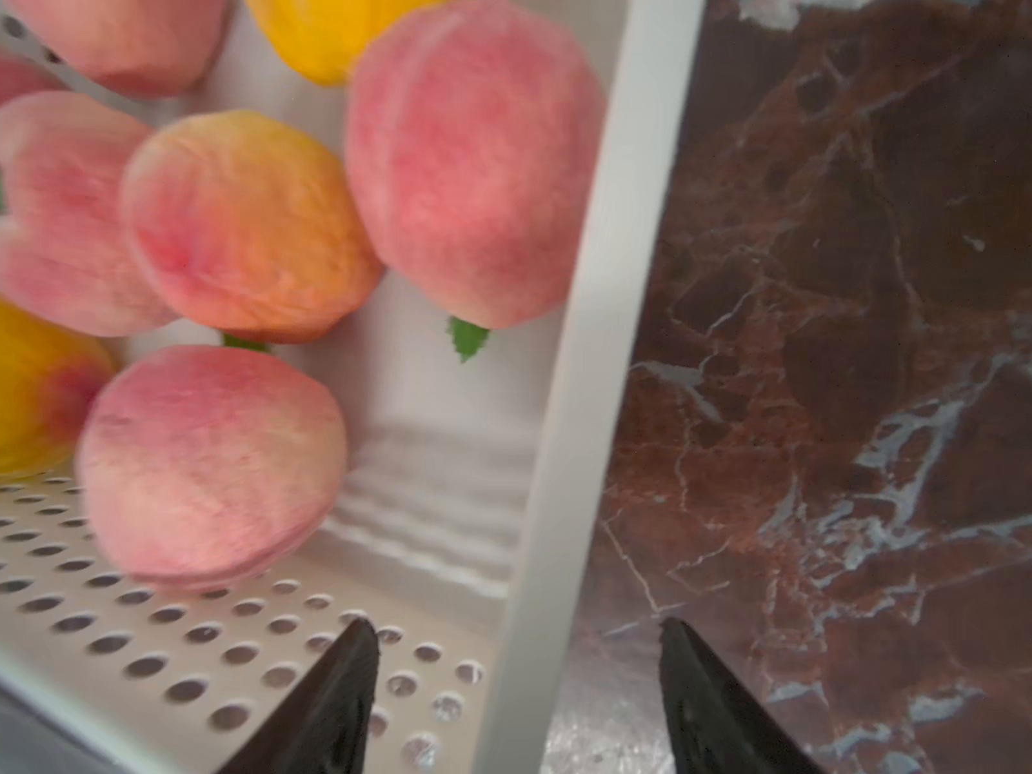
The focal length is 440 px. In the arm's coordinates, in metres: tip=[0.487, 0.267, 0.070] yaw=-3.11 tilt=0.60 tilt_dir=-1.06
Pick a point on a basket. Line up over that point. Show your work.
Basket: pixel (449, 546)
Spot straight below the gripper: (517, 638)
Offset right in the image ≈ -0.042 m
Offset up in the image ≈ 0.001 m
Image right, in the arm's axes = (cos(yaw), sin(yaw)) = (cos(-3.11), sin(-3.11)) = (-1.000, -0.032)
Image up, in the arm's axes = (-sin(yaw), cos(yaw)) = (0.032, -1.000)
Move = offset right × image right + offset up × image up = -0.042 × (-1.000, -0.032) + 0.001 × (0.032, -1.000) = (0.042, 0.000) m
Goal = tip + move = (0.487, 0.267) + (0.042, 0.000) = (0.529, 0.267) m
Length of the move = √(0.042² + 0.000²) = 0.042 m
Already lined up (within 0.02 m)? 0.042 ≥ 0.02, so no
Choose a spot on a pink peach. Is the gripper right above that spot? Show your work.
Pink peach: pixel (58, 262)
Spot straight below the gripper: (517, 638)
Offset right in the image ≈ -0.151 m
Offset up in the image ≈ 0.090 m
Image right, in the arm's axes = (cos(yaw), sin(yaw)) = (cos(-3.11), sin(-3.11)) = (-1.000, -0.032)
Image up, in the arm's axes = (-sin(yaw), cos(yaw)) = (0.032, -1.000)
Move = offset right × image right + offset up × image up = -0.151 × (-1.000, -0.032) + 0.090 × (0.032, -1.000) = (0.154, -0.085) m
Goal = tip + move = (0.487, 0.267) + (0.154, -0.085) = (0.641, 0.182) m
Length of the move = √(0.154² + (-0.085)²) = 0.176 m
Lined up (within 0.02 m)? 0.176 ≥ 0.02, so no
